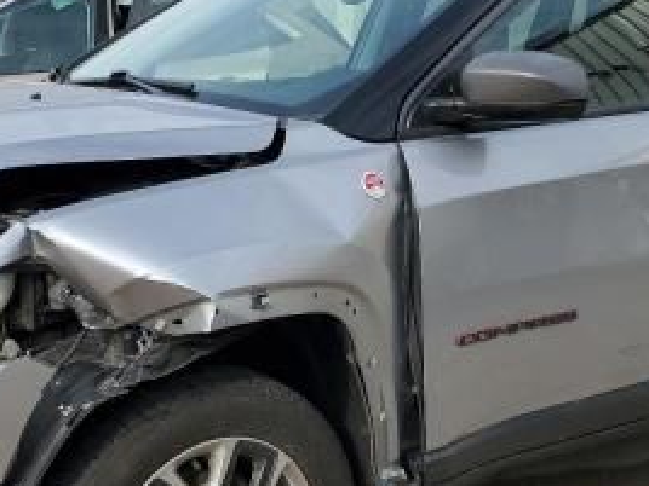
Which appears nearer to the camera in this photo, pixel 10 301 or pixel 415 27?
pixel 10 301

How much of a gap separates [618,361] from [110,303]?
158 cm

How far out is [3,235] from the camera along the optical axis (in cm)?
253

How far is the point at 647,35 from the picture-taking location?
3.71 m

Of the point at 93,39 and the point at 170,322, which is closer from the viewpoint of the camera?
the point at 170,322

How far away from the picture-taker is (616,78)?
3.58 metres

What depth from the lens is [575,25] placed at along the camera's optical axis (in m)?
3.58

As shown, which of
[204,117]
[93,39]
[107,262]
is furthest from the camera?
[93,39]

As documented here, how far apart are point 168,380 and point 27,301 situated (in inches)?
14.4

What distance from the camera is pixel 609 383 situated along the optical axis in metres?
3.55

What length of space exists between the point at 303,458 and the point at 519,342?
26.7 inches

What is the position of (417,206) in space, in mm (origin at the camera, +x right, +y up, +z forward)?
(219, 84, 3050)

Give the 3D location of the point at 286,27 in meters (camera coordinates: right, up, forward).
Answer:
(-0.11, 0.61, 3.72)

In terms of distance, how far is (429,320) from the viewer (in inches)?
121

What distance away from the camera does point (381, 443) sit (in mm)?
3095

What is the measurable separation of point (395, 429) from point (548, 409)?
1.73 feet

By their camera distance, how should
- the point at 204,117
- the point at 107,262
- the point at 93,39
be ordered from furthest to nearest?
the point at 93,39 > the point at 204,117 > the point at 107,262

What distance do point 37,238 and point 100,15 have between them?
16.7ft

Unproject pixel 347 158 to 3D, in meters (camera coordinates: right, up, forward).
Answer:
(0.05, 0.19, 3.00)

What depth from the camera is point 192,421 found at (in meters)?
2.76

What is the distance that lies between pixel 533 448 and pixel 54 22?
184 inches

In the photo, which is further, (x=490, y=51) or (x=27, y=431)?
(x=490, y=51)

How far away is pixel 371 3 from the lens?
3.61 m
